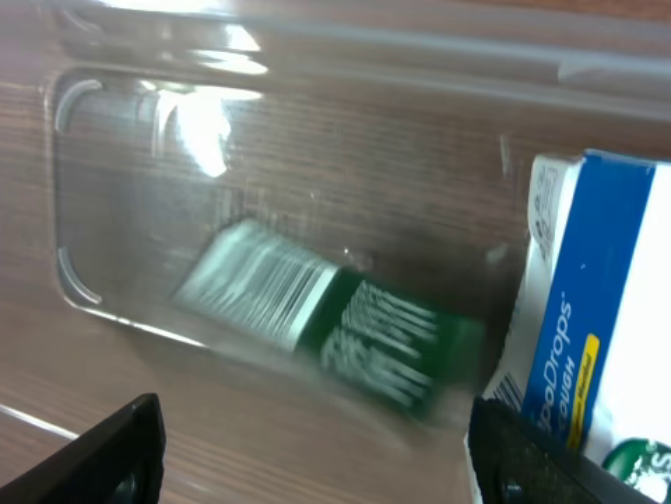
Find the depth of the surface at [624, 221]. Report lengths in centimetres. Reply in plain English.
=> The estimated depth of the surface at [624, 221] from the camera is 7.6 cm.
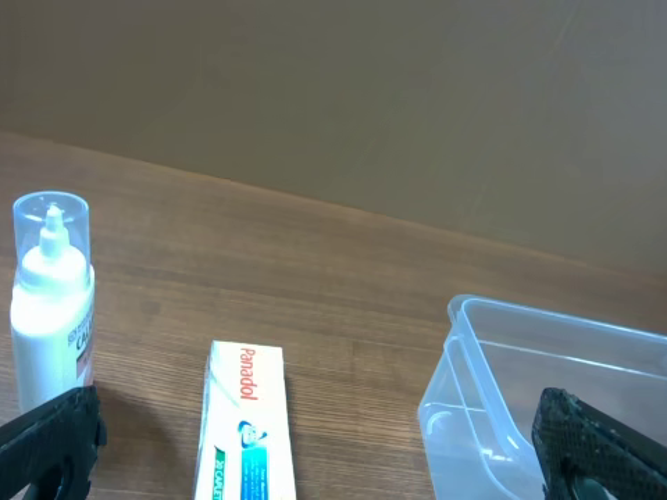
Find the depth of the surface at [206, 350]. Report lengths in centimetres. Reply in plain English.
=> The estimated depth of the surface at [206, 350] from the camera is 33.4 cm.
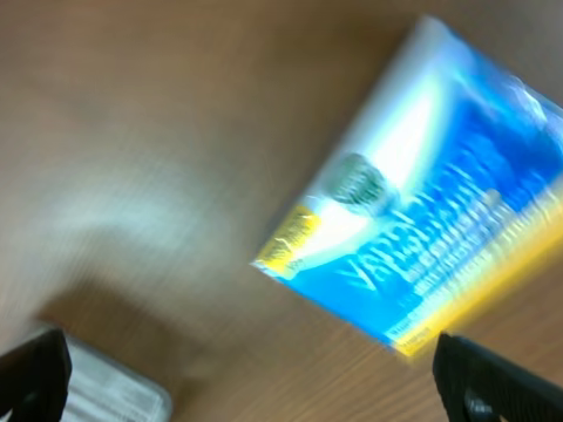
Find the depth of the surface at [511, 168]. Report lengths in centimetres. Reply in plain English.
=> The estimated depth of the surface at [511, 168] from the camera is 13.2 cm.
